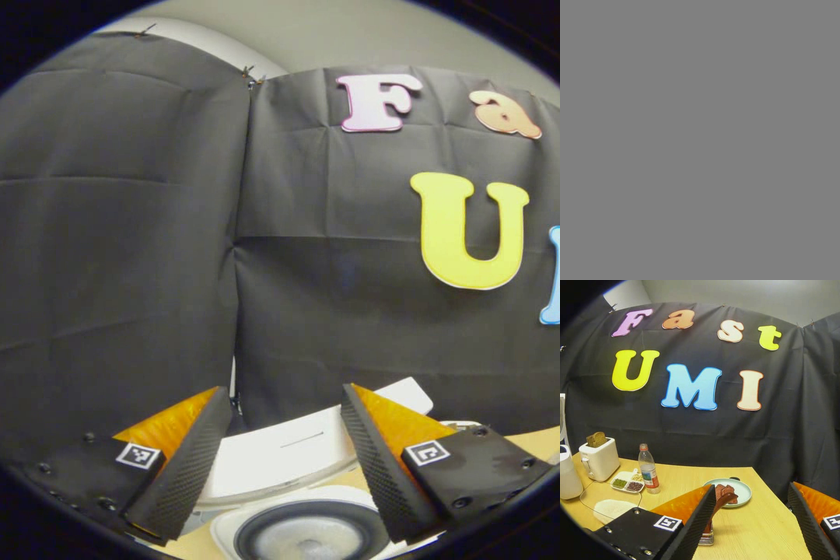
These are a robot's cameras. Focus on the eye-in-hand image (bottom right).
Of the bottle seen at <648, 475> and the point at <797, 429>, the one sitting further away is the point at <797, 429>.
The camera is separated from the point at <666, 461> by 90.9 centimetres.
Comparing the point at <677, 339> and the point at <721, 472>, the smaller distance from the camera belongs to the point at <721, 472>.
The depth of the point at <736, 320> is 89.3 centimetres.
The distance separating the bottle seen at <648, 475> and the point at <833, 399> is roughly 100.3 centimetres.
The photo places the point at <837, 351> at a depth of 51.8 centimetres.
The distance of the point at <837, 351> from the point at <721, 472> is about 109.3 centimetres.
